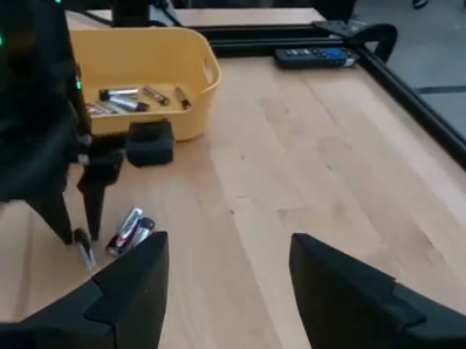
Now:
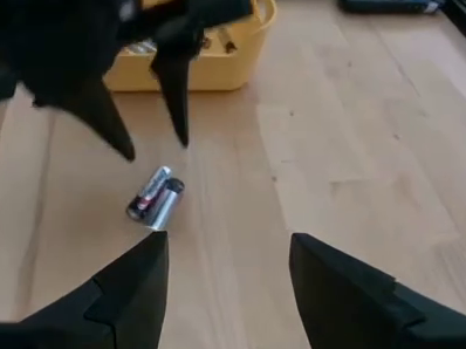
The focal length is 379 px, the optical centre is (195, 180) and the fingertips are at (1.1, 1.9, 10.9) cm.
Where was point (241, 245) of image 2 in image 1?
[208, 270]
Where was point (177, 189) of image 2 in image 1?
[149, 226]
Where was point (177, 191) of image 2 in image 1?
[149, 228]
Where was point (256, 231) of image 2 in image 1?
[219, 257]
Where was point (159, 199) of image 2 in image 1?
[134, 236]
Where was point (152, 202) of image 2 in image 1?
[128, 239]
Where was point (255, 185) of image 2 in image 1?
[216, 218]
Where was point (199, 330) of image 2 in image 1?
[177, 346]
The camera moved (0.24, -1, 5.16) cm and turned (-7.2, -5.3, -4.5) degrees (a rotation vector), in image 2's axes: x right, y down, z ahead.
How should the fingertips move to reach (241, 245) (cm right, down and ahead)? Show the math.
Same point in image 1: (208, 270)
Lens distortion: small
Corrected for the turn = (208, 270) rotated by (7.2, 5.3, 4.5) degrees = (237, 223)
Parallax in y = 223 - 245 = -22 px
Pixels from centre = 223 - 180 = 43 px
Depth = (focal length * move down - pixels from centre * move ahead) / parallax = (379 * (-1) - 43 * 5.16) / (-22) = (-379 - 221.88) / (-22) = -600.88 / (-22) = 27.3 cm
Right of the camera = (x - centre x) * depth / focal length = (241 - 195) * 27.3 / 379 = 3.3 cm
Down from the camera = (y - centre y) * depth / focal length = (245 - 180) * 27.3 / 379 = 4.7 cm
Offset = (right, down, depth) - fingertips = (3.3, 4.7, 27.3) - (1.1, 1.9, 10.9) = (2.2, 2.8, 16.4) cm
If I closed now, would that point be between the fingertips? no
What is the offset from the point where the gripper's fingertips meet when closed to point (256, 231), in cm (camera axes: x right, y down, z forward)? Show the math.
Same point in image 1: (219, 257)
Lens distortion: small
Corrected for the turn = (219, 257) rotated by (7.2, 5.3, 4.5) degrees = (250, 212)
Parallax in y = 212 - 231 = -19 px
Pixels from centre = 212 - 180 = 32 px
Depth = (focal length * move down - pixels from centre * move ahead) / parallax = (379 * (-1) - 32 * 5.16) / (-19) = (-379 - 165.12) / (-19) = -544.12 / (-19) = 28.6 cm
Right of the camera = (x - centre x) * depth / focal length = (256 - 195) * 28.6 / 379 = 4.6 cm
Down from the camera = (y - centre y) * depth / focal length = (231 - 180) * 28.6 / 379 = 3.8 cm
Offset = (right, down, depth) - fingertips = (4.6, 3.8, 28.6) - (1.1, 1.9, 10.9) = (3.5, 1.9, 17.7) cm
If I closed now, would that point be between the fingertips? no
